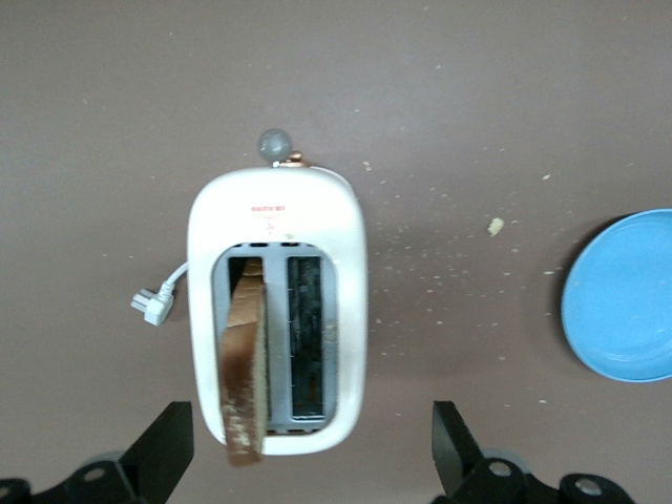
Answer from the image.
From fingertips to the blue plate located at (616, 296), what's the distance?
approximately 44 centimetres

